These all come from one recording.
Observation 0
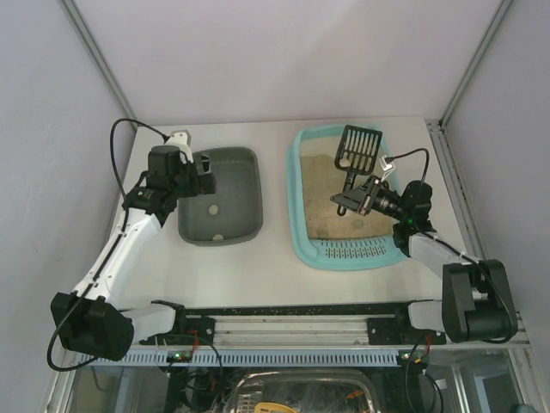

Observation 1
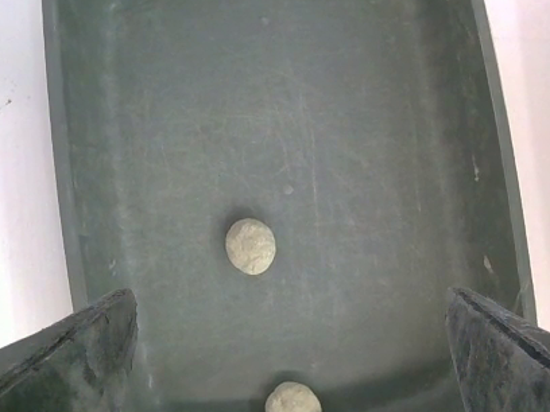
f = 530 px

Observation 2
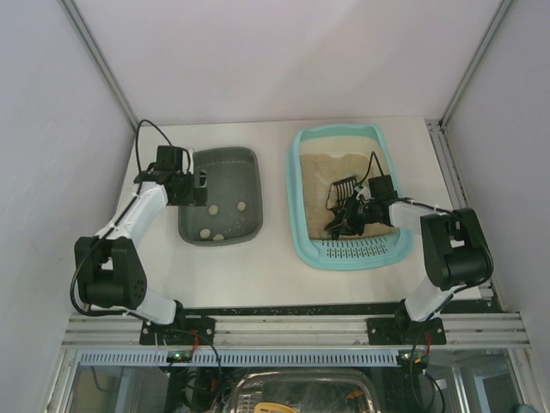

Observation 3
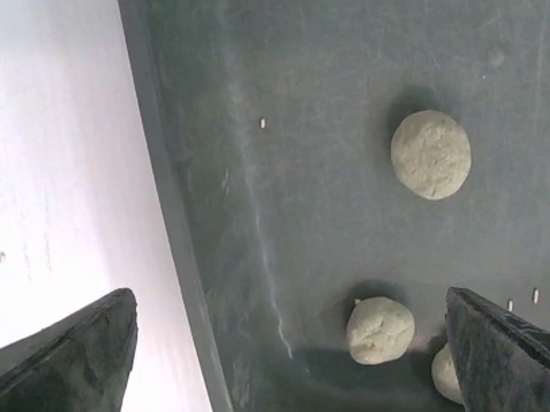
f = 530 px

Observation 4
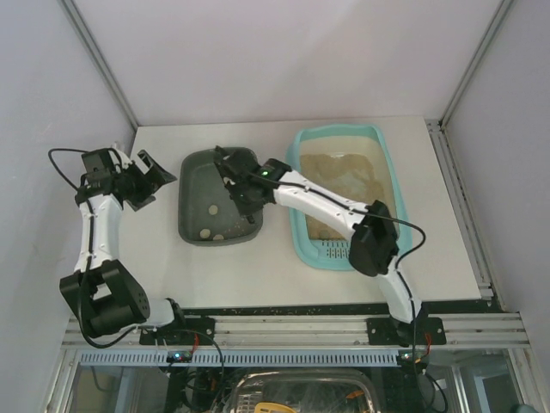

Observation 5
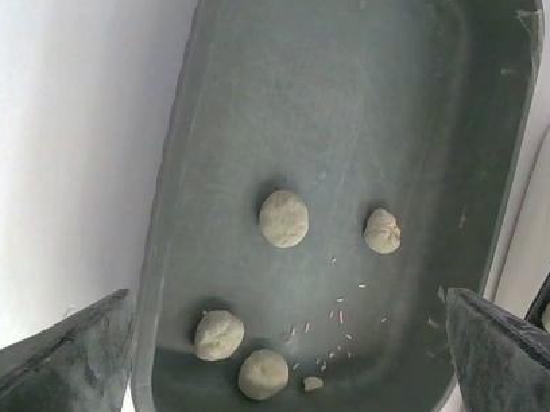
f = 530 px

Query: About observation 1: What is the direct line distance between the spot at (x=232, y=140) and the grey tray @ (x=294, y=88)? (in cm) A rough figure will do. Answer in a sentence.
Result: My estimate is 6 cm.
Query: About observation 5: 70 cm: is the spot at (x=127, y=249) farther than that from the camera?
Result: No
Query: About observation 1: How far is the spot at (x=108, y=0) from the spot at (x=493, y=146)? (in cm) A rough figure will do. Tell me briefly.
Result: Best guess: 26 cm.
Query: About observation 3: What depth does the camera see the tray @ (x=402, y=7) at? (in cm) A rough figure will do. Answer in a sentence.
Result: I'd estimate 21 cm.
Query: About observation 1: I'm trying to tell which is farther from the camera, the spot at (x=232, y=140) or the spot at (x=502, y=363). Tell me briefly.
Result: Looks like the spot at (x=232, y=140).
